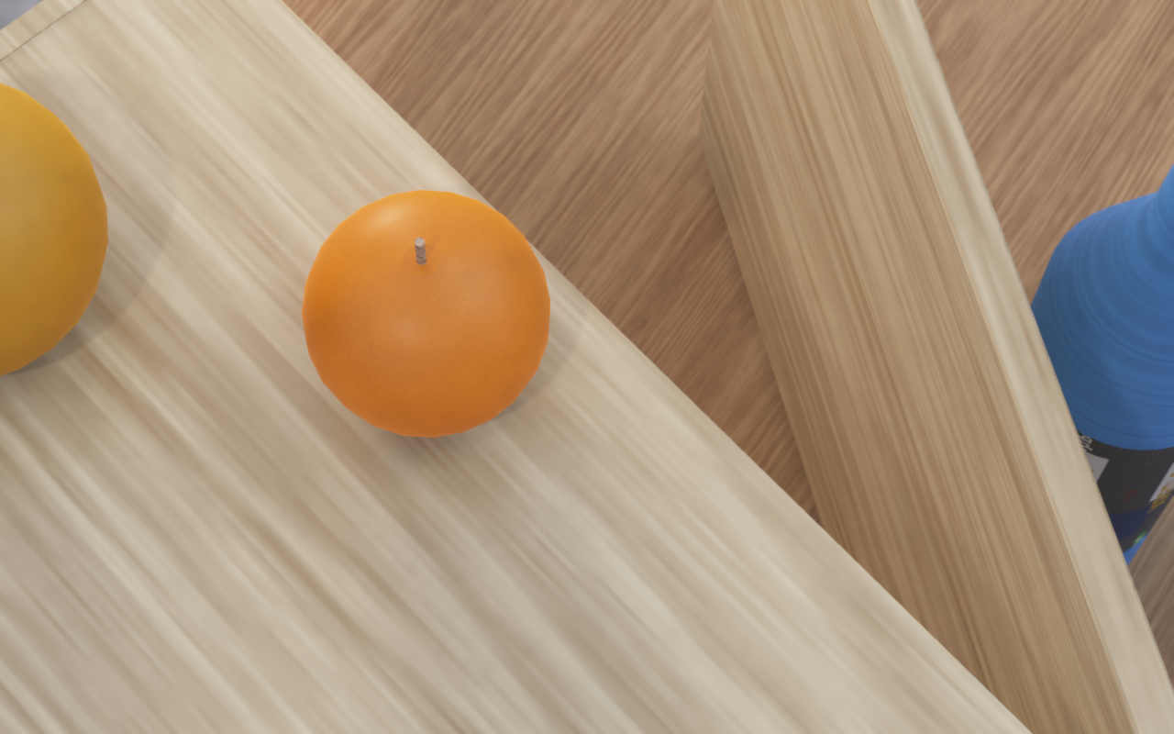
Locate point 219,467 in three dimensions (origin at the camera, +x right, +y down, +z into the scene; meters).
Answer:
(-0.099, 0.027, 0.641)

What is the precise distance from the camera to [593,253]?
3.276 ft

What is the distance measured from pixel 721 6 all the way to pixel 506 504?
13.24 inches

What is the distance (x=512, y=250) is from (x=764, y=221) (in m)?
0.327

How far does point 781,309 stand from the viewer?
93.0 centimetres

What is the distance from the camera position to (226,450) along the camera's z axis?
64.3 cm

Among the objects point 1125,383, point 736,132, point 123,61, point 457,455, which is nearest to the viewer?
point 457,455

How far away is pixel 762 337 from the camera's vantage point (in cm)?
98.0

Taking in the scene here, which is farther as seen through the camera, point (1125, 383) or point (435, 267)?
point (1125, 383)

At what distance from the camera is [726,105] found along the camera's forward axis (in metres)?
0.947

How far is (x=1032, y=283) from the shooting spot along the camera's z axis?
0.996 m

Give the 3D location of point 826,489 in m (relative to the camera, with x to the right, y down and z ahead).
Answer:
(0.093, 0.048, 0.922)

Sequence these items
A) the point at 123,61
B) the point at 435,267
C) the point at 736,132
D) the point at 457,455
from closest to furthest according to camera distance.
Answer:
the point at 435,267 < the point at 457,455 < the point at 123,61 < the point at 736,132

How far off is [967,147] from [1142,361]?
0.116 meters

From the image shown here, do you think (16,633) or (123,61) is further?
(123,61)

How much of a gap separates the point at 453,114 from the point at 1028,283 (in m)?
0.256

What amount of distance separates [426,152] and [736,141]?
0.924 feet

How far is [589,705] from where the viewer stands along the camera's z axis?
0.615 m

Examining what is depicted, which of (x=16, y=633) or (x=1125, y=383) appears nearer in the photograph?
(x=16, y=633)

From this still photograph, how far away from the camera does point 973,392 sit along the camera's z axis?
69.1 cm

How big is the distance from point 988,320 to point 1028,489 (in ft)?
0.159

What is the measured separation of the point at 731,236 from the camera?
99.7 centimetres

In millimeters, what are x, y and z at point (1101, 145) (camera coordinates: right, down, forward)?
(222, -96, 1025)
